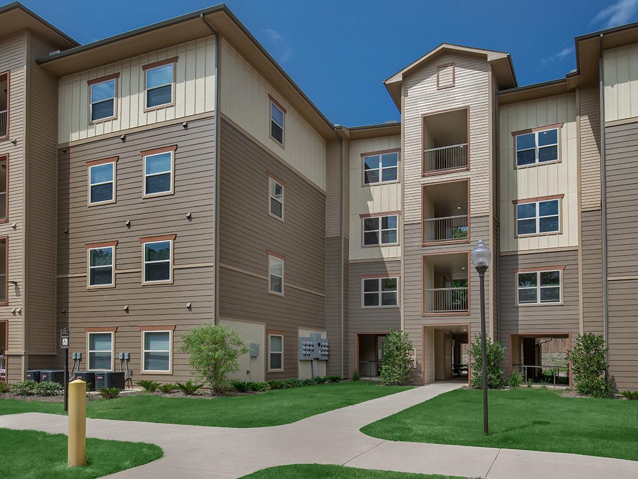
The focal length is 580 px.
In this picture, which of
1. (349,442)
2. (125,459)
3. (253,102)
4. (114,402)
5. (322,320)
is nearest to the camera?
(125,459)

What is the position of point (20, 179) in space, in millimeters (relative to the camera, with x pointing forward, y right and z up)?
(20073, -10266, 2044)

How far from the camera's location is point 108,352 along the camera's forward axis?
19.5m

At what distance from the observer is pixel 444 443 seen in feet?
30.4

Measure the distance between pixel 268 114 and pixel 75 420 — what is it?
16767 mm

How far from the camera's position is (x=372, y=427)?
11.0 m

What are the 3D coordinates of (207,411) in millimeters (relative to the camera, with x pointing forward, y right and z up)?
(13218, -2517, -3876)

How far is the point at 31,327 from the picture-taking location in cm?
1946

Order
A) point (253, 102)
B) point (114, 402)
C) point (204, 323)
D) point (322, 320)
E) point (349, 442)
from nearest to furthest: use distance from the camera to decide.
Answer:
point (349, 442) < point (114, 402) < point (204, 323) < point (253, 102) < point (322, 320)

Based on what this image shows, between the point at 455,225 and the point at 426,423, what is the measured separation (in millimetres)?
17591

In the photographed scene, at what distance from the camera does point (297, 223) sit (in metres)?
24.6

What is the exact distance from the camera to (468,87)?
23.5 meters

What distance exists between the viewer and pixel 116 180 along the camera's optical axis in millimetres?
20190

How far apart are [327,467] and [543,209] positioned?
60.1ft

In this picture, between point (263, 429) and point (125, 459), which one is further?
point (263, 429)

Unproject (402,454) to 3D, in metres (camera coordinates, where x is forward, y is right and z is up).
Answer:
(8.45, 1.21, -3.10)

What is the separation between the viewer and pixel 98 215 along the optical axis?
2036cm

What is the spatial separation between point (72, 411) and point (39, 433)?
10.8 ft

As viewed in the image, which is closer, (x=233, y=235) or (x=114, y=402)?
(x=114, y=402)

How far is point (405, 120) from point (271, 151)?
6.09 m

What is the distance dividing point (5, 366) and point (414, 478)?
1701cm

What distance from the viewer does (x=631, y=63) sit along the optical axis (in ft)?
62.7

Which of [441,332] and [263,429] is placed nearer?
[263,429]
